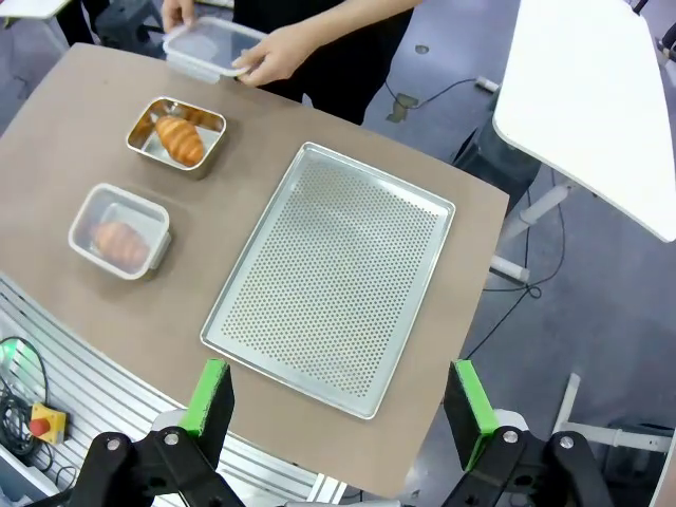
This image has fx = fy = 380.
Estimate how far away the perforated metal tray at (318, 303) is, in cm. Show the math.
True span: about 40.5 cm
Edges: (283, 383), (378, 170)
Apparent span = sqrt((378 - 283)^2 + (383 - 170)^2) = 233 px
Distance = focal length * true span / apparent span = 380 * 40.5 / 233 = 66.1 cm
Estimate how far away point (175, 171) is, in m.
0.670
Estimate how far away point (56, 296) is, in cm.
59.2
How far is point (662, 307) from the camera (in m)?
1.603
